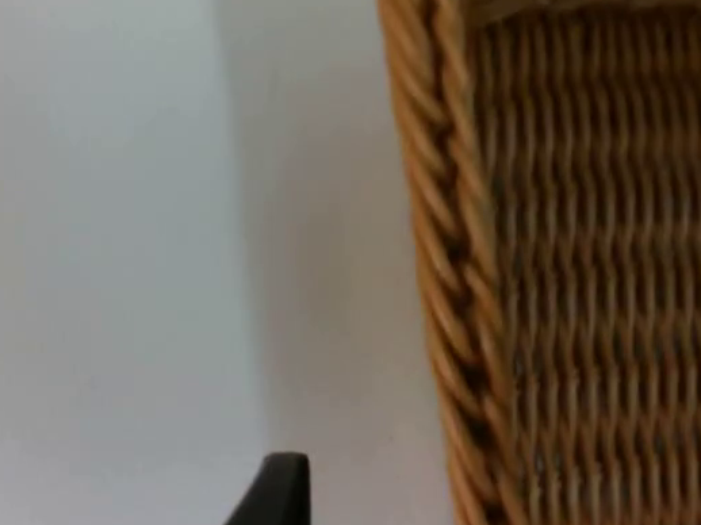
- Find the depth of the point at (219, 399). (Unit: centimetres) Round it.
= 20
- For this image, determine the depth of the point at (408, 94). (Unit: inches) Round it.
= 6
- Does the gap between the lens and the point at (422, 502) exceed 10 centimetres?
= yes
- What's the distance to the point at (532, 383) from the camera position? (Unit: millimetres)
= 206
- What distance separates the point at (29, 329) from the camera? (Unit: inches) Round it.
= 8
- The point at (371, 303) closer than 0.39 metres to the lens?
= yes
